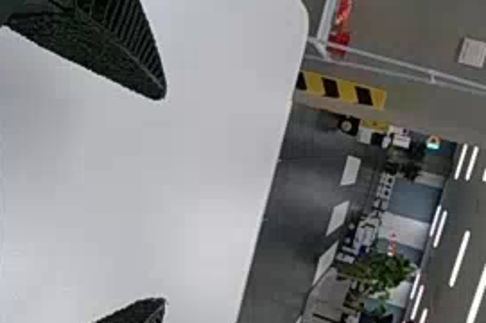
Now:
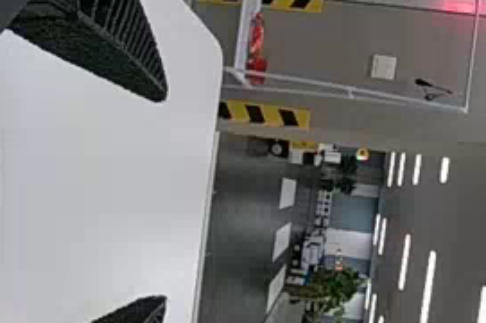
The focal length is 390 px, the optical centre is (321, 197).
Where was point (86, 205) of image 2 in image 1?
[154, 169]
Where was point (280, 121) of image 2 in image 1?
[355, 98]
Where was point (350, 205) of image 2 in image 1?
[412, 192]
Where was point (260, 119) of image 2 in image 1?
[335, 94]
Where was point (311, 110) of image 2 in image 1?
[388, 90]
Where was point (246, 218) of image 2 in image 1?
[306, 190]
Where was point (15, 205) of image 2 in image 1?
[84, 162]
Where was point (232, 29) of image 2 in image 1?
out of view
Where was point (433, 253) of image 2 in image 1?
out of view
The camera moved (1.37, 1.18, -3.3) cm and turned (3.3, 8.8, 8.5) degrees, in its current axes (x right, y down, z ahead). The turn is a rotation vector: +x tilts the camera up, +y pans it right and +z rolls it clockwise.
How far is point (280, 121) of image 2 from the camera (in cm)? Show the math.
Same point in image 1: (355, 98)
Lens distortion: small
Corrected for the turn = (355, 98) rotated by (-3.3, -8.8, -8.5) degrees = (282, 122)
Parallax in x = 282 − 280 = 2 px, too small to triangulate
Depth ≈ 213.6 cm
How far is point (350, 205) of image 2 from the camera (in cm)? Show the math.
Same point in image 1: (412, 192)
Lens distortion: small
Corrected for the turn = (412, 192) rotated by (-3.3, -8.8, -8.5) degrees = (351, 206)
Parallax in x = 351 − 350 = 1 px, too small to triangulate
Depth ≈ 982.9 cm
